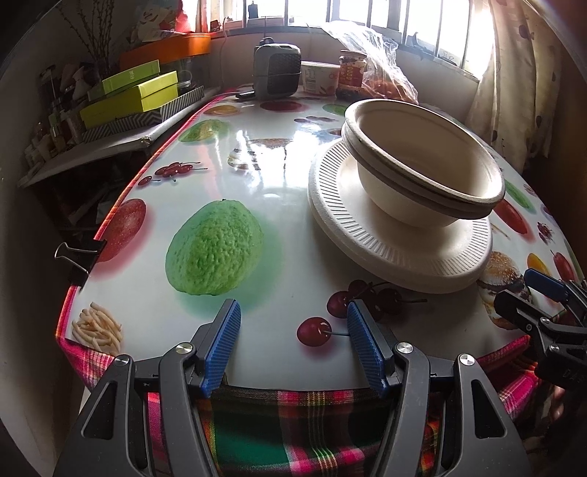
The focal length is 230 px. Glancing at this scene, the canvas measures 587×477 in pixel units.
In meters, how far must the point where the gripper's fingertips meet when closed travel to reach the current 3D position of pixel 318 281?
0.023

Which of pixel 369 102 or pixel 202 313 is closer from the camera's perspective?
pixel 202 313

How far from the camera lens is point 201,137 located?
279 millimetres

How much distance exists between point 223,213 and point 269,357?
11.8cm

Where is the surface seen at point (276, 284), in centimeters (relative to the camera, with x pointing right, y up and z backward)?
(-1.0, -2.3, -13.8)

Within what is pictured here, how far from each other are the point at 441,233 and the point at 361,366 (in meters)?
0.122

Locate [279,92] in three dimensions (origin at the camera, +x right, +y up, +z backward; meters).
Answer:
(-0.027, 0.334, -0.406)

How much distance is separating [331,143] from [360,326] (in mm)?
167

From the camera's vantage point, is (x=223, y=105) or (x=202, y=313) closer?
(x=202, y=313)

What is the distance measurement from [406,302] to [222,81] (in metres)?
0.845

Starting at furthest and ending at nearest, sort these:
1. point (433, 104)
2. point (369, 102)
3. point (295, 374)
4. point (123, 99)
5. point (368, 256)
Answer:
point (433, 104) → point (123, 99) → point (369, 102) → point (368, 256) → point (295, 374)

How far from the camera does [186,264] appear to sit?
0.145 metres

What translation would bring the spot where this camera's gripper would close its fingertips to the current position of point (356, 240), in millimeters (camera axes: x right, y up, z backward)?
(40, 39, -5)

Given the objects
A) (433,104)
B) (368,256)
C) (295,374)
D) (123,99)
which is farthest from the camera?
(433,104)

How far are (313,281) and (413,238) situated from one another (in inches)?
3.26

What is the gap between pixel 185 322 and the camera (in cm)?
11.8

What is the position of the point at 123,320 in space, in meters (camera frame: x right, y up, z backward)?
(-0.113, -0.049, -0.114)

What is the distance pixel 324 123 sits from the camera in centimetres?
31.8

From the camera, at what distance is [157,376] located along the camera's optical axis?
64 mm

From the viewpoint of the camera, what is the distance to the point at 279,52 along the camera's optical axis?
32.7 cm

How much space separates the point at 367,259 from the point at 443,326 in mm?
72

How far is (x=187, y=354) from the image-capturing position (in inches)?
2.86

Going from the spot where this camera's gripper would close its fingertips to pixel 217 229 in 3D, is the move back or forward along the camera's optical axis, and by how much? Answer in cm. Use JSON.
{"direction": "forward", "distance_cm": 3.6}

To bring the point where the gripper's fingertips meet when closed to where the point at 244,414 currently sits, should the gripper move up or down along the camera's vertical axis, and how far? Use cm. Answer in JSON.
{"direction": "down", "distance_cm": 5.3}

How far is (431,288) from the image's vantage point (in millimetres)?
121

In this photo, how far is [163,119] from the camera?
1.209 feet

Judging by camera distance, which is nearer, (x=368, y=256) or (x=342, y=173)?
(x=368, y=256)
